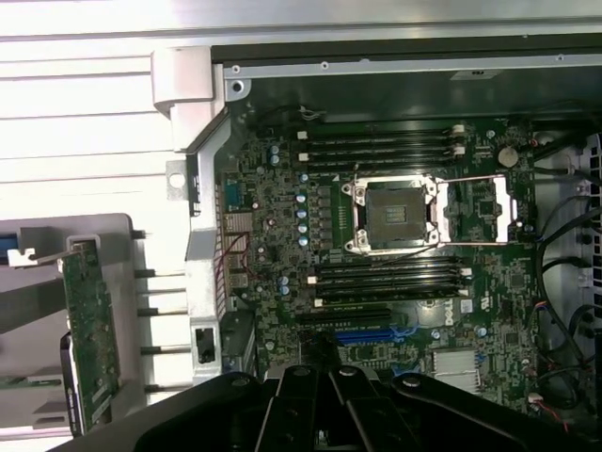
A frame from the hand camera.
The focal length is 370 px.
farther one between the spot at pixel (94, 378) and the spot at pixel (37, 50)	The spot at pixel (37, 50)
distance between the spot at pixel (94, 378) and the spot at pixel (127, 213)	16 cm
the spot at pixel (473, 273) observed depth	37 cm
